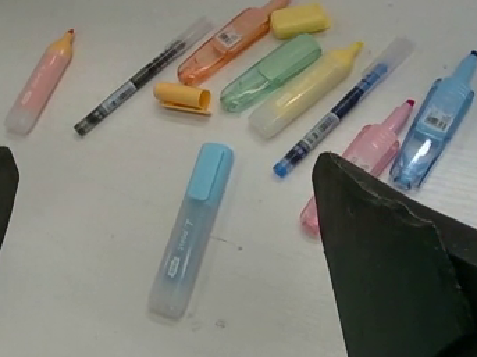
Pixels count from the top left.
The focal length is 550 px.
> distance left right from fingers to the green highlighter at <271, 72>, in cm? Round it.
Right: 7 cm.
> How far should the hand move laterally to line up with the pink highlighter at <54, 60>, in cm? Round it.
Left: 11 cm.
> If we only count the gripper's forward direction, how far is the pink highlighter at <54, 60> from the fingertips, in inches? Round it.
About 9 in.
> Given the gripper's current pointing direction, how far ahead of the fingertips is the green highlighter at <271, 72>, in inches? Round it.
About 8 in.
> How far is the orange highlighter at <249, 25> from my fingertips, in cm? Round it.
About 30 cm.
